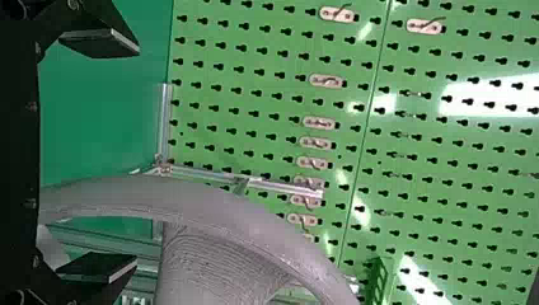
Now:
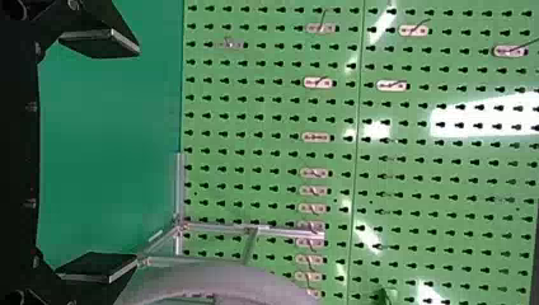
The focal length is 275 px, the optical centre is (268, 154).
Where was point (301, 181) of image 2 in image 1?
[303, 131]
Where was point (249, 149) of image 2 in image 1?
[247, 88]
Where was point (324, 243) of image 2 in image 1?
[322, 203]
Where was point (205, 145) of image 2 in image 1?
[196, 79]
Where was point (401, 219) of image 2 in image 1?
[410, 184]
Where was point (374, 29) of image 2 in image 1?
out of view
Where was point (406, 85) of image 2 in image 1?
[440, 29]
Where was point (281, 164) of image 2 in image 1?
[282, 109]
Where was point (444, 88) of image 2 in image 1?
[485, 36]
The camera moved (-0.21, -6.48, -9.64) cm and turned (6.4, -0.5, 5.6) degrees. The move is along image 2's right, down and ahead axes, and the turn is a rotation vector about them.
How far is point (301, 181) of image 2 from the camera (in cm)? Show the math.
In image 1: (303, 131)
Lens distortion: small
Without the rotation = (303, 131) rotated by (-6.4, 0.5, -5.6) degrees = (304, 158)
Disparity in y = 158 - 181 = -23 px
Pixels from centre = 158 - 154 = 4 px
Depth = (focal length * move down - pixels from centre * move ahead) / disparity = (275 * (-6.48) - 4 * (-9.64)) / (-23) = (-1782 - (-38.56)) / (-23) = -1743.44 / (-23) = 75.8 cm
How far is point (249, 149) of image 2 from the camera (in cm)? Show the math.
In image 1: (247, 88)
Lens distortion: small
Without the rotation = (247, 88) rotated by (-6.4, 0.5, -5.6) degrees = (245, 122)
Disparity in y = 122 - 149 = -27 px
Pixels from centre = 122 - 154 = -32 px
Depth = (focal length * move down - pixels from centre * move ahead) / disparity = (275 * (-6.48) - (-32) * (-9.64)) / (-27) = (-1782 - 308.48) / (-27) = -2090.48 / (-27) = 77.4 cm
